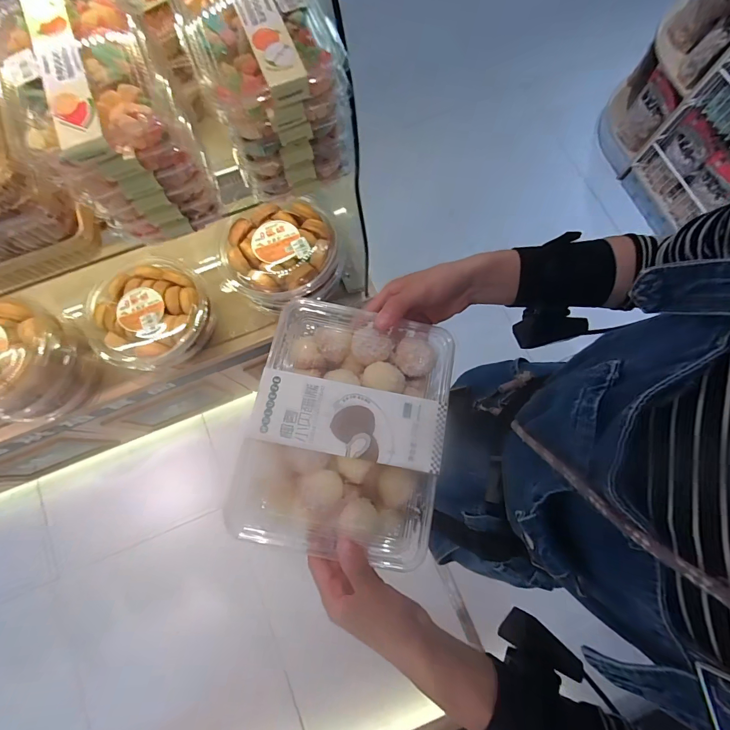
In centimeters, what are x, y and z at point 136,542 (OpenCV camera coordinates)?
(-80.5, 62.6, 136.0)

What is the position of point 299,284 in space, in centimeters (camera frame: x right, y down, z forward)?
(-12.7, -15.5, 74.7)

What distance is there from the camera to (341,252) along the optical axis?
94.2 centimetres

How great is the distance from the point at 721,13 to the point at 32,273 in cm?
193.2

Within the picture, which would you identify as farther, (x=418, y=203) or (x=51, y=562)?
(x=418, y=203)

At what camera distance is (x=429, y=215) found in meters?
2.054

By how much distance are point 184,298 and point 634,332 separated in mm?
793

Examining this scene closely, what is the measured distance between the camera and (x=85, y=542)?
1.339m

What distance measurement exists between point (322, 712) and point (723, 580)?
154.6cm

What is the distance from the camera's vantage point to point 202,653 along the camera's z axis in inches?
53.03

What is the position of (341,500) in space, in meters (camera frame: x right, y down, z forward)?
(-0.020, 0.115, 0.327)

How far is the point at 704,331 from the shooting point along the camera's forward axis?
0.727 ft

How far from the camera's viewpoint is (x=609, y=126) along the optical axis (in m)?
1.581

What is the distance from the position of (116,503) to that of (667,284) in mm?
1709

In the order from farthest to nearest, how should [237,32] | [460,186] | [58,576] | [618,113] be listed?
[460,186]
[618,113]
[58,576]
[237,32]

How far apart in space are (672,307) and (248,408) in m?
1.375

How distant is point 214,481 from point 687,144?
84.52 inches

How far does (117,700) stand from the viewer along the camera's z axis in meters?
1.265

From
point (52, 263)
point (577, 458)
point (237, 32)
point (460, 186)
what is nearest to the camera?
point (577, 458)

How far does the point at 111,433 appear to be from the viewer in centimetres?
116.6

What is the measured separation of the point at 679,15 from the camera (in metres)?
1.281

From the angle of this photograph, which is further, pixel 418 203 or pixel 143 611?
pixel 418 203

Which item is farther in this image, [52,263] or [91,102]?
[52,263]
